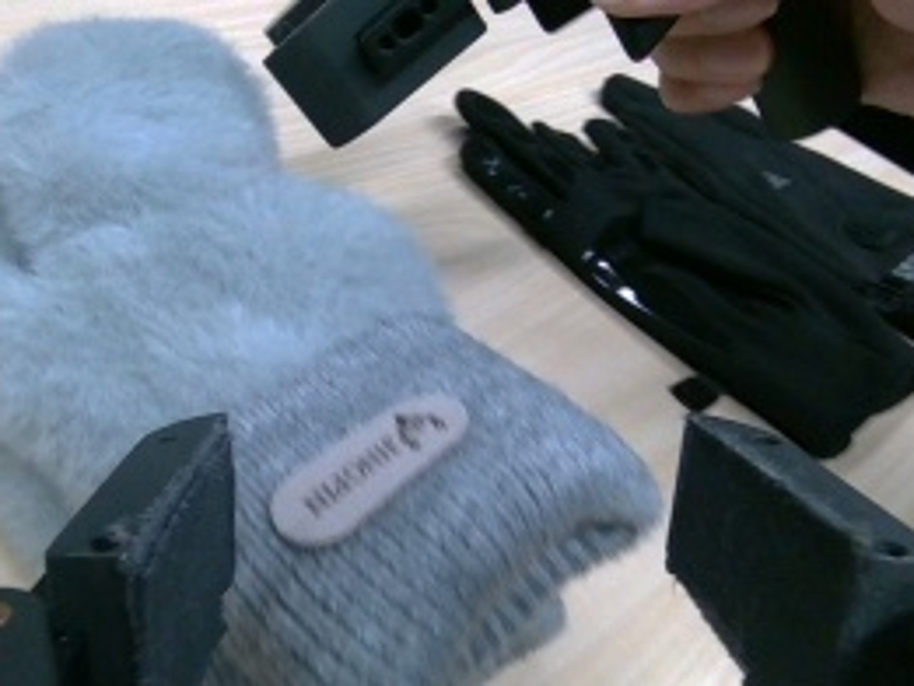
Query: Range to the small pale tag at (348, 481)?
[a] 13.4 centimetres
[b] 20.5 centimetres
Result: [a]
